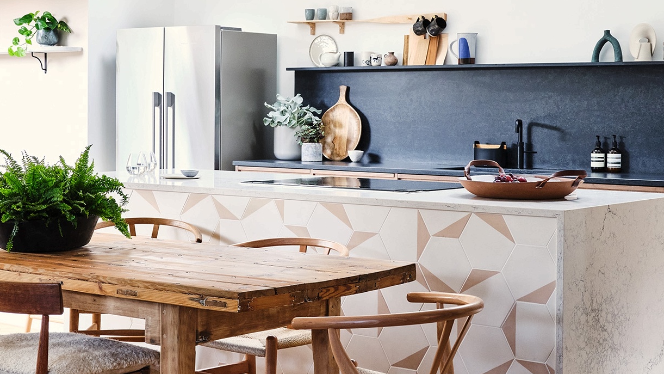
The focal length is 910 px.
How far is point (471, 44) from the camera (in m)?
5.793
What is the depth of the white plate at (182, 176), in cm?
421.5
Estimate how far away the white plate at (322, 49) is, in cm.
646.9
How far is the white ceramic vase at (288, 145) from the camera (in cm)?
641.4
